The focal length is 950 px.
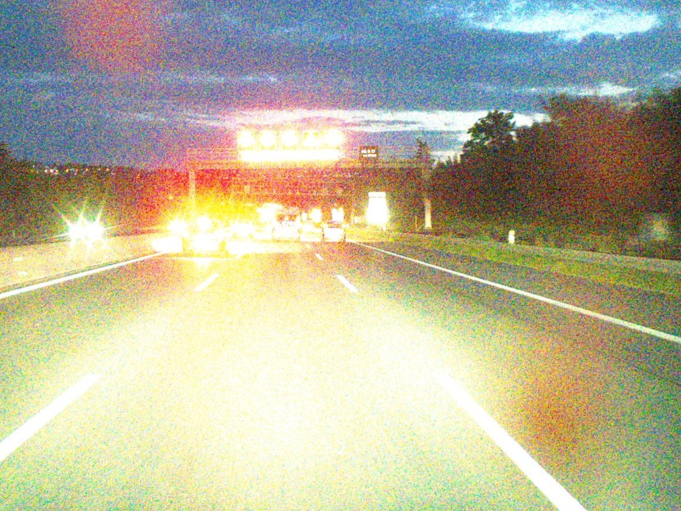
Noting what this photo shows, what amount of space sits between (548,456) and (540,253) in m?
30.2

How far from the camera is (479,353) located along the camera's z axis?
11.3 meters

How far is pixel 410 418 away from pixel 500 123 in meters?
67.9

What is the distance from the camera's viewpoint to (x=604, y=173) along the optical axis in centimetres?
4143

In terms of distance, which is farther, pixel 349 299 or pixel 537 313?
pixel 349 299

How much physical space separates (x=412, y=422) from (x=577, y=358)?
14.1ft

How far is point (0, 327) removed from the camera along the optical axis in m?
12.9

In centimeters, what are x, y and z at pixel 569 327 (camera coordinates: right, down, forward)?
(341, 102, 1435)

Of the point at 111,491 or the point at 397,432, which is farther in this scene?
the point at 397,432

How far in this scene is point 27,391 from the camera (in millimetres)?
8378

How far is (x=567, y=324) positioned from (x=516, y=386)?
6.10 meters

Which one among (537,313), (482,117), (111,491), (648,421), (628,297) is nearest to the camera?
(111,491)

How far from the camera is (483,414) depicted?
25.3 feet

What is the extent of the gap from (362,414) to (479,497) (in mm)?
2243

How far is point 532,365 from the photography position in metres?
10.4

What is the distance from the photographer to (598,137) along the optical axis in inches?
1607

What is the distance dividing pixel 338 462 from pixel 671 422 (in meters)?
3.04

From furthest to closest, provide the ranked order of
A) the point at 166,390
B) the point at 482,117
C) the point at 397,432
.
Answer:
the point at 482,117 → the point at 166,390 → the point at 397,432

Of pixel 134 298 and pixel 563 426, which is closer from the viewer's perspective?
pixel 563 426

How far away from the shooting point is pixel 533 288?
75.2 feet

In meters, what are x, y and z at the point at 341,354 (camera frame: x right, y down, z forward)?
(0.01, 1.09, 11.03)

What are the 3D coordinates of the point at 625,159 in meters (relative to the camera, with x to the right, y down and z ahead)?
(11.56, -3.71, 38.92)

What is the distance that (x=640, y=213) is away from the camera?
127ft
